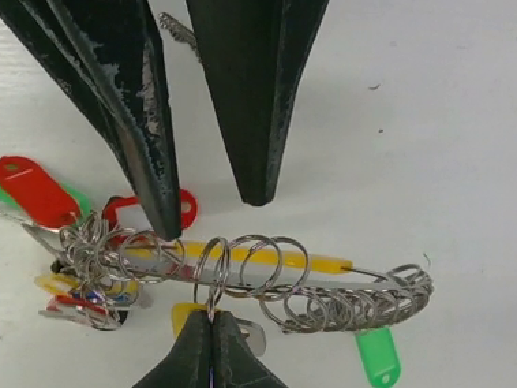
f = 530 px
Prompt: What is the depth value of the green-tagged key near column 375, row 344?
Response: 31.2 cm

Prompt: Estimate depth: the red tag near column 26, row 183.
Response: 23.3 cm

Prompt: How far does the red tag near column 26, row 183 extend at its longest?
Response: 4.4 cm

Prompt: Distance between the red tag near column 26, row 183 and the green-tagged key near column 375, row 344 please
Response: 21.0 cm

